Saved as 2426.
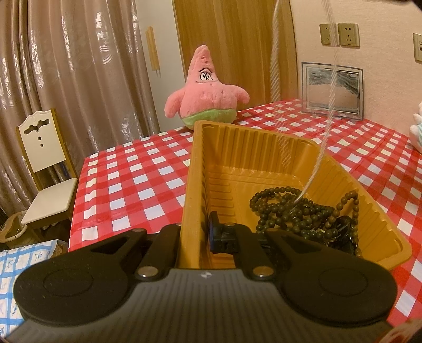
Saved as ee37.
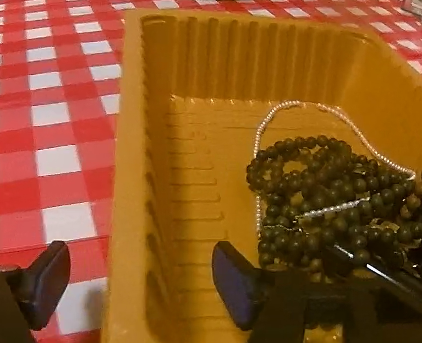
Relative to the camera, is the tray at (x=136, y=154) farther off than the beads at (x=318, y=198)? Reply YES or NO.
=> NO.
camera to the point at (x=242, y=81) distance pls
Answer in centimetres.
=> Approximately 32.5 cm.
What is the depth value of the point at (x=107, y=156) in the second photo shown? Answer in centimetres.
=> Approximately 26.4 cm.
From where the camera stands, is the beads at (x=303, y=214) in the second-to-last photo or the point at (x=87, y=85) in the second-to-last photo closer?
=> The beads at (x=303, y=214) in the second-to-last photo.
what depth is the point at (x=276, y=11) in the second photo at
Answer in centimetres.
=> Approximately 51.0 cm.
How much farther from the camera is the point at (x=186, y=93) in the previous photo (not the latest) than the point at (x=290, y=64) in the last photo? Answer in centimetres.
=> 17.5 cm.
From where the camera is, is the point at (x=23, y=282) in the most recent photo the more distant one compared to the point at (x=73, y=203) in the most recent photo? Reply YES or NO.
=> NO.
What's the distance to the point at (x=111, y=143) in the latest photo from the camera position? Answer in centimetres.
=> Approximately 27.4 cm.
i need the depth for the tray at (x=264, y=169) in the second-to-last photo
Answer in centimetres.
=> Approximately 31.7 cm.
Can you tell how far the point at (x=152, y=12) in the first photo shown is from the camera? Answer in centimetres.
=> Approximately 65.8 cm.
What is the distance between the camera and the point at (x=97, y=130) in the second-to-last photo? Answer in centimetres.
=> Approximately 125.6 cm.
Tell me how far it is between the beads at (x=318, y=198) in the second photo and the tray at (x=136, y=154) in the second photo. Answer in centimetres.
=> Approximately 10.7 cm.
